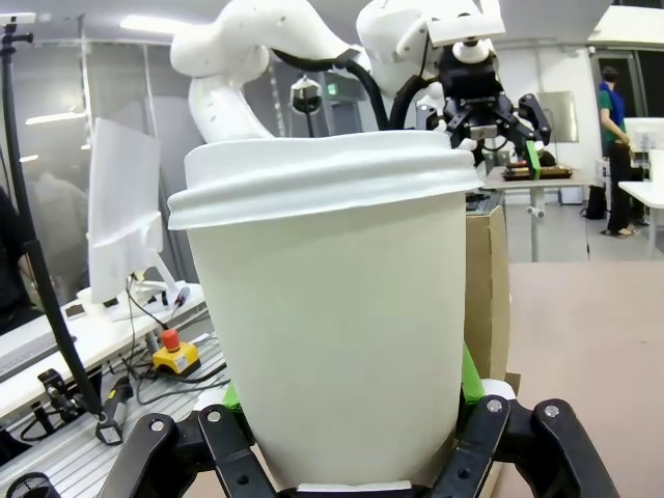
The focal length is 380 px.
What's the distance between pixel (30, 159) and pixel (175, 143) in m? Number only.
1.36
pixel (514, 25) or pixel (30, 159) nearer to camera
pixel (30, 159)
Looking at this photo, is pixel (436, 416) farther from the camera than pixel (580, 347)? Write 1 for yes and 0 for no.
0
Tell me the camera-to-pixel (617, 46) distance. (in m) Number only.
3.62
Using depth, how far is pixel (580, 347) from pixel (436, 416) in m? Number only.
0.41
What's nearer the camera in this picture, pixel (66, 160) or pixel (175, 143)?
pixel (66, 160)
